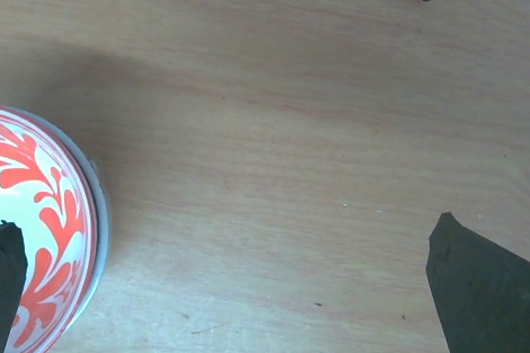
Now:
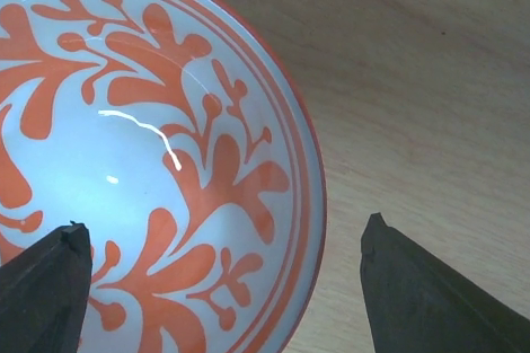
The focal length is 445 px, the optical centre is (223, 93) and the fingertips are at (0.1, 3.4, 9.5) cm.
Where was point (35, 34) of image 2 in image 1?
out of view
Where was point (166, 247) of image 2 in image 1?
[46, 271]
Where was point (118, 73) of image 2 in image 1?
[2, 168]
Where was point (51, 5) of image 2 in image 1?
out of view
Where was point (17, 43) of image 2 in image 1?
out of view
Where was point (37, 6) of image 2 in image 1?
out of view
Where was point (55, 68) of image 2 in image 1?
out of view
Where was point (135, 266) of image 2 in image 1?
[28, 289]
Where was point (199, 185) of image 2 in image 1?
[61, 226]
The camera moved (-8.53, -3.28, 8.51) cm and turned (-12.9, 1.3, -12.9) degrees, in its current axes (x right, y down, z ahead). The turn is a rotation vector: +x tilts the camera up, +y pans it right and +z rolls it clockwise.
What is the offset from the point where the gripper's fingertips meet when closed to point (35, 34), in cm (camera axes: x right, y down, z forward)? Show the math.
Same point in image 1: out of view, so can't triangulate
Depth: about 11.6 cm
Right of the camera = (x - centre x) * depth / focal length = (35 - 223) * 11.6 / 445 = -4.9 cm
Down from the camera = (y - centre y) * depth / focal length = (34 - 93) * 11.6 / 445 = -1.5 cm
From the fingertips = (right, down, depth) - fingertips = (-4.9, -1.5, 11.6) - (0.1, 3.4, 9.5) = (-5.0, -4.9, 2.1) cm
Between the fingers? no
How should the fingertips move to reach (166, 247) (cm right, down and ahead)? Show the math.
Same point in image 1: (46, 271)
Lens distortion: small
Corrected for the turn = (46, 271) rotated by (12.9, -1.3, 12.9) degrees = (21, 122)
Shift in x = 21 - 166 = -145 px
Pixels from centre = 21 - 223 = -202 px
Depth = (focal length * move right - pixels from centre * move ahead) / shift = (445 * (-8.53) - (-202) * 8.51) / (-145) = (-3795.85 - (-1719.02)) / (-145) = -2076.83 / (-145) = 14.3 cm
Right of the camera = (x - centre x) * depth / focal length = (166 - 223) * 14.3 / 445 = -1.8 cm
Down from the camera = (y - centre y) * depth / focal length = (247 - 93) * 14.3 / 445 = 4.9 cm
From the fingertips = (right, down, depth) - fingertips = (-1.8, 4.9, 14.3) - (0.1, 3.4, 9.5) = (-1.9, 1.5, 4.8) cm
Between the fingers? no
